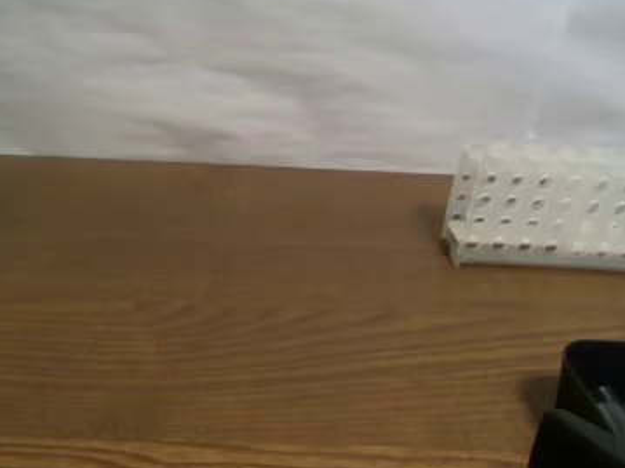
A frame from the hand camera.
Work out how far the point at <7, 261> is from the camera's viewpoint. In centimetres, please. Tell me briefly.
Close to 42.9 centimeters.
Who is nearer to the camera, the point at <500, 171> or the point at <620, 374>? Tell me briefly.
The nearer one is the point at <620, 374>.
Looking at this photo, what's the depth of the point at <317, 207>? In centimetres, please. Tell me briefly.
The depth is 55.4 centimeters.
